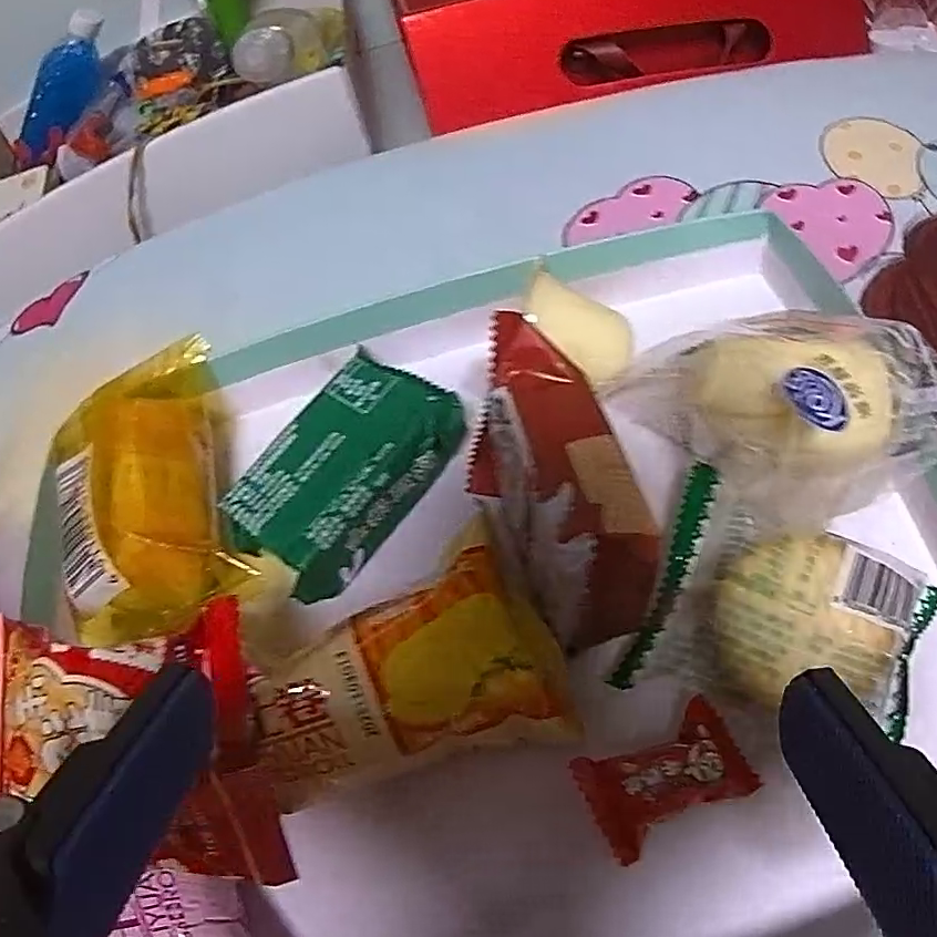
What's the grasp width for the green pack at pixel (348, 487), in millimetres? From the image, the width of the green pack at pixel (348, 487) is estimated at 48mm.
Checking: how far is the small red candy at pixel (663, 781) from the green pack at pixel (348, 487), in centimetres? The estimated distance from the green pack at pixel (348, 487) to the small red candy at pixel (663, 781) is 11.9cm.
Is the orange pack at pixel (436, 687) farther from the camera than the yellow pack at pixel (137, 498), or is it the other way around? Of the orange pack at pixel (436, 687) and the yellow pack at pixel (137, 498), the one farther from the camera is the yellow pack.
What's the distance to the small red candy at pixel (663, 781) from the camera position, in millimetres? Looking through the camera, the small red candy at pixel (663, 781) is about 146mm away.
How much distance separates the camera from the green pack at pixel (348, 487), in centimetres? The distance from the camera to the green pack at pixel (348, 487) is 19.7cm.
